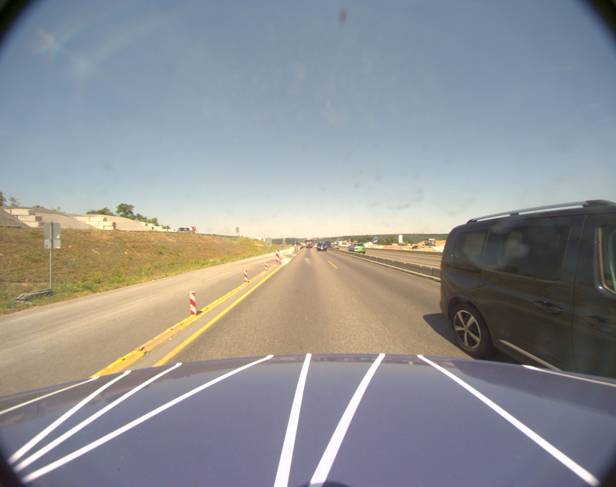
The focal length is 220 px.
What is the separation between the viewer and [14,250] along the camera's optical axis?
998 cm

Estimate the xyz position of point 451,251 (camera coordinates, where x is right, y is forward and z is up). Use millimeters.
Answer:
(2088, 3163, -77)

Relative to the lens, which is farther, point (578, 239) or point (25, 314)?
point (25, 314)

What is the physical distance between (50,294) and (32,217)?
2353 centimetres

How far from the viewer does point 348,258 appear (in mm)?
22775

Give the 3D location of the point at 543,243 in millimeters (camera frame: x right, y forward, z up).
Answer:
(2756, 2542, 23)

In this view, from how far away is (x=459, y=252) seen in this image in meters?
3.02

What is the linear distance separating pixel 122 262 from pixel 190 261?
20.3ft

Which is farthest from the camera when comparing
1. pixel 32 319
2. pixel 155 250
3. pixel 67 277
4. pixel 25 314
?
pixel 155 250

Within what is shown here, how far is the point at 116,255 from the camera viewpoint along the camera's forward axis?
47.7 feet

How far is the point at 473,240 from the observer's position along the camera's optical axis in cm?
287

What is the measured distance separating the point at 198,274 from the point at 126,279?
3.76m

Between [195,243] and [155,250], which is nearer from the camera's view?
[155,250]

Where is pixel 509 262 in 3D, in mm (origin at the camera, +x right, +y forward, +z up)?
(2209, 2389, -188)

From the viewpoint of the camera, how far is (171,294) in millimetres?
7856

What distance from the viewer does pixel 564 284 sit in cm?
284

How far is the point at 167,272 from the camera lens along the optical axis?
15.7 metres

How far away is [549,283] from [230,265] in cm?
1852

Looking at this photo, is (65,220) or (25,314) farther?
(65,220)

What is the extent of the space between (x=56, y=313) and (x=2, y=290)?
494 centimetres

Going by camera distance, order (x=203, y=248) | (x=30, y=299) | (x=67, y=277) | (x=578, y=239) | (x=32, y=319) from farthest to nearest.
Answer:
(x=203, y=248) → (x=67, y=277) → (x=30, y=299) → (x=32, y=319) → (x=578, y=239)

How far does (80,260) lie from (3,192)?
97758 mm

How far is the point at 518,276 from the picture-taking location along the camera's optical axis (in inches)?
87.5
